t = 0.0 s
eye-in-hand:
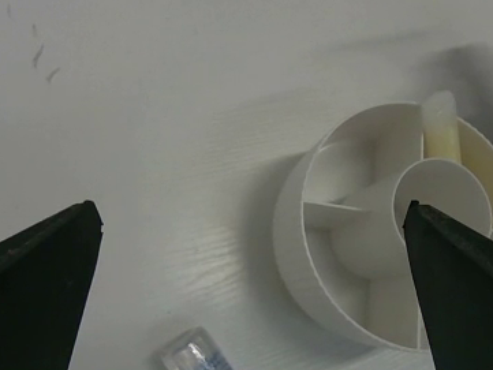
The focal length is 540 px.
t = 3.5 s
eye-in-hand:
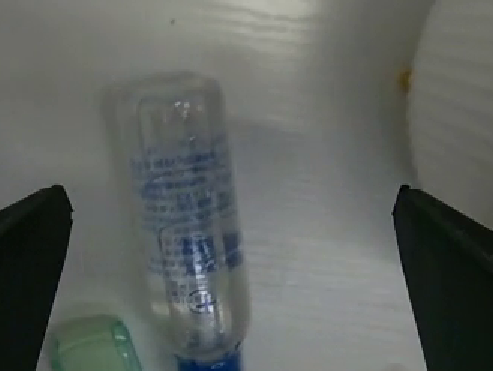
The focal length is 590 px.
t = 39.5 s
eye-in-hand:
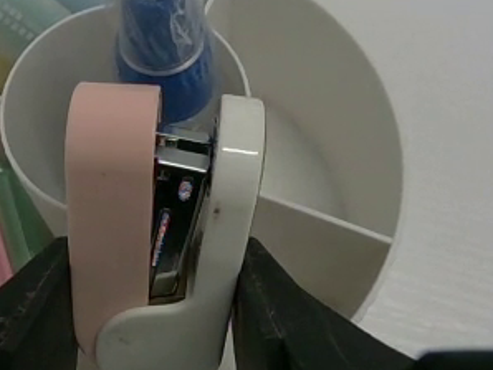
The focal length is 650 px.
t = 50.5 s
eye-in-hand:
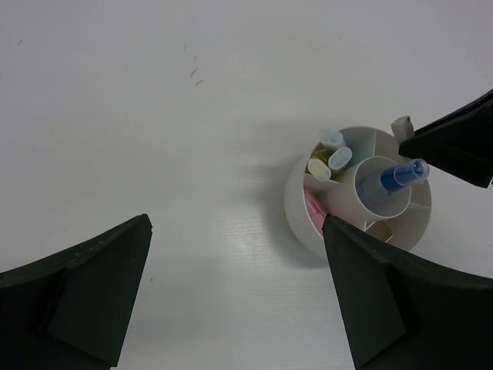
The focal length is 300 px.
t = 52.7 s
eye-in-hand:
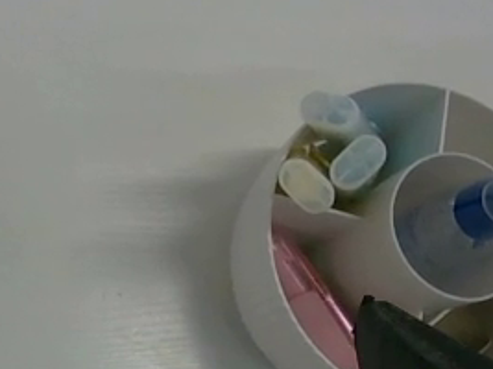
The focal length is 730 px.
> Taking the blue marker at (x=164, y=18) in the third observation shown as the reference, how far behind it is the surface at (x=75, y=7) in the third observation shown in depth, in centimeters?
about 5.3 centimeters
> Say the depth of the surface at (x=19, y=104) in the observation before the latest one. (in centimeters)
about 36.3 centimeters
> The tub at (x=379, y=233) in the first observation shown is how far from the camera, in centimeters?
about 29.5 centimeters
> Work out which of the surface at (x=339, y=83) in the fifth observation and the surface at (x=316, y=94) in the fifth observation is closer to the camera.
the surface at (x=316, y=94) in the fifth observation
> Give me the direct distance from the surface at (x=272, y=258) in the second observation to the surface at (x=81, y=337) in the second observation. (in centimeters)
about 7.1 centimeters
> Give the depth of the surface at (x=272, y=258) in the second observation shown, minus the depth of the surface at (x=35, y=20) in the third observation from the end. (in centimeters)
5.1 centimeters
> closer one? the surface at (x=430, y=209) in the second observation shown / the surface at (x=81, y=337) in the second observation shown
the surface at (x=430, y=209) in the second observation shown
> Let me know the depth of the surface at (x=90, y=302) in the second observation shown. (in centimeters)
about 21.1 centimeters
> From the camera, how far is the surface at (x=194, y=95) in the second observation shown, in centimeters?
about 17.8 centimeters
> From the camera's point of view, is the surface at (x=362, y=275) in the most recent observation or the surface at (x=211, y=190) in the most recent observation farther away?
the surface at (x=211, y=190) in the most recent observation
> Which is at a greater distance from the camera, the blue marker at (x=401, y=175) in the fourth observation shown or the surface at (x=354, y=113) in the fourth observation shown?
the surface at (x=354, y=113) in the fourth observation shown
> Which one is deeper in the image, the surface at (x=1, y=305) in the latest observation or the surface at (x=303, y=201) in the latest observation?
the surface at (x=1, y=305) in the latest observation
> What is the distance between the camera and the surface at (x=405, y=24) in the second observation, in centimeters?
about 19.9 centimeters
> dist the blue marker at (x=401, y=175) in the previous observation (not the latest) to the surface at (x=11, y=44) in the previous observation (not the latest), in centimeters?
about 48.3 centimeters
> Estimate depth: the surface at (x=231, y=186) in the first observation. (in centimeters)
about 38.9 centimeters
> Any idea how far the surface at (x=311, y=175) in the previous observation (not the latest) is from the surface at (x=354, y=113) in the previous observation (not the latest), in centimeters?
about 19.2 centimeters
